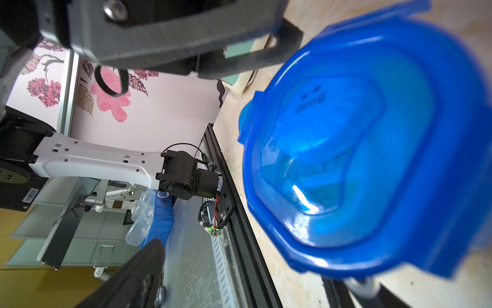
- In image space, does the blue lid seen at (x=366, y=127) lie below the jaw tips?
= no
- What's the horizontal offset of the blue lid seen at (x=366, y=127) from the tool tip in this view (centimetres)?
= right by 3.7
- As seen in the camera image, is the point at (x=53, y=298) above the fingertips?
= no
